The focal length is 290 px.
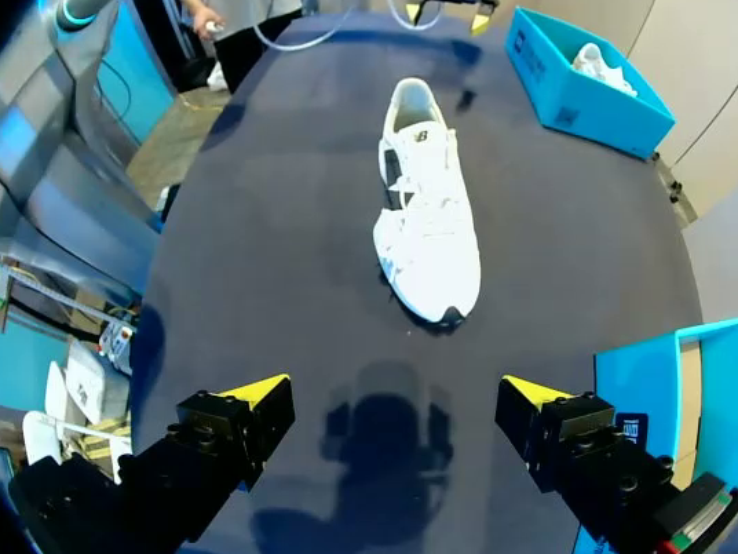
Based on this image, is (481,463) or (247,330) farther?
(247,330)

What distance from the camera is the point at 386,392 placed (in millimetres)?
291

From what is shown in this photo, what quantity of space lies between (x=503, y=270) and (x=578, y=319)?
0.406 ft

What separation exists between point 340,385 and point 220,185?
353 millimetres

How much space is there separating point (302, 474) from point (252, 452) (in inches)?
9.93

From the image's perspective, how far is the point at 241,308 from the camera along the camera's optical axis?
1.100ft

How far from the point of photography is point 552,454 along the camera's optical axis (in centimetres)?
5.7

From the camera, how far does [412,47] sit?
0.530 meters

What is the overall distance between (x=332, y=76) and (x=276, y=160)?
0.831 ft

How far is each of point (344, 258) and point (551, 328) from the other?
0.876ft

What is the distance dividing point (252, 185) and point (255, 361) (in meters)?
0.256

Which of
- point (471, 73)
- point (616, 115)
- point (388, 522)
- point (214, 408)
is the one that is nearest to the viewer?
point (214, 408)

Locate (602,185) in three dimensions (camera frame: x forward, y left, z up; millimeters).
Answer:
(364, -401, 162)

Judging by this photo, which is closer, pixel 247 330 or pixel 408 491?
pixel 408 491

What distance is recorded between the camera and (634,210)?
1.130 ft

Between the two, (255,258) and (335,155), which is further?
(335,155)

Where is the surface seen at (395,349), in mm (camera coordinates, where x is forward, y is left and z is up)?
(306, -28, -78)

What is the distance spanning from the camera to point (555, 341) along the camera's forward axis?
0.954 feet

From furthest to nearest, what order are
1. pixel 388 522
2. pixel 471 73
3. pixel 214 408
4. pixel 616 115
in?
pixel 471 73 > pixel 616 115 > pixel 388 522 > pixel 214 408

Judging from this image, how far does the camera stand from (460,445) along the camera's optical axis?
0.263 m

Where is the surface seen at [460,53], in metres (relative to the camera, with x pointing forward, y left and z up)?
(0.517, -0.204, 0.539)

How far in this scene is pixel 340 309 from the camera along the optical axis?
1.070 ft

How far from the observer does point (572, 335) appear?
29.0cm
